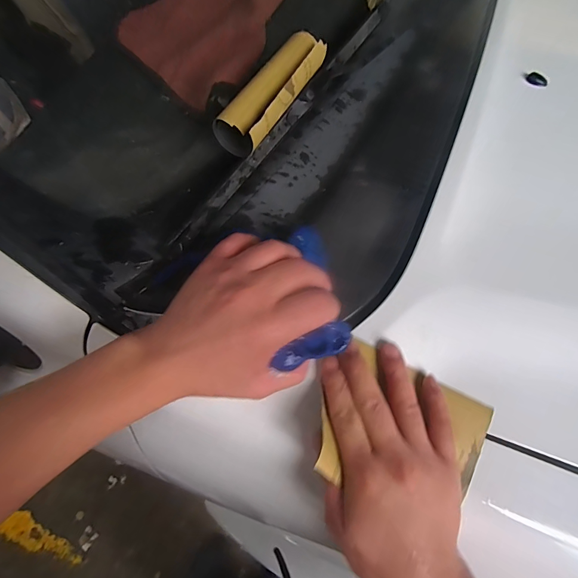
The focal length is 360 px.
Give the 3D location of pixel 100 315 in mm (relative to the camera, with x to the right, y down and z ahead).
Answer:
(-157, 22, 299)

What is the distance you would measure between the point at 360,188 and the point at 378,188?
1.7 centimetres

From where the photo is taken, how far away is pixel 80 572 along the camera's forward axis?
1.235 m

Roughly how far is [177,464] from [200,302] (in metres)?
0.220

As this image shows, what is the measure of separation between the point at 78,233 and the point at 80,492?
1.431 m

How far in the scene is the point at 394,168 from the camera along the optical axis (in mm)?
365

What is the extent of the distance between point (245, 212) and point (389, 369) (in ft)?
0.632

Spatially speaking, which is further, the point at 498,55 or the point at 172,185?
the point at 498,55

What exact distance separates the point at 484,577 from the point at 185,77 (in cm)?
139.5

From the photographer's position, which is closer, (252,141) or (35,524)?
(252,141)

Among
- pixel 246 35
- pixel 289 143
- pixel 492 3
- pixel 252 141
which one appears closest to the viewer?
pixel 252 141

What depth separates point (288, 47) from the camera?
35.4cm

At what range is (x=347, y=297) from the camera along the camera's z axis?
318mm

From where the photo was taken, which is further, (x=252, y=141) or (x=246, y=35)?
(x=246, y=35)

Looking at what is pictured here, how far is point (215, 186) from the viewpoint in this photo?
327 mm

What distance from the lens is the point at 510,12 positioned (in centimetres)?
54.3

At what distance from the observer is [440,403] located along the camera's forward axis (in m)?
0.280

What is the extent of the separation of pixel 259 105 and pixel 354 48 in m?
0.193

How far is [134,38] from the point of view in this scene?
457mm

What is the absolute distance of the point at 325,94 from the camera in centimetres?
40.9

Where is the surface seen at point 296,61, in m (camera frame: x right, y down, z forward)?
(0.007, -0.219, 0.345)

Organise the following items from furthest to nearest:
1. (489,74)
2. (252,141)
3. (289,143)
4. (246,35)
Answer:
(489,74) > (246,35) > (289,143) > (252,141)

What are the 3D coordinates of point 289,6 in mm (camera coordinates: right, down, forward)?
(1, -378, 481)
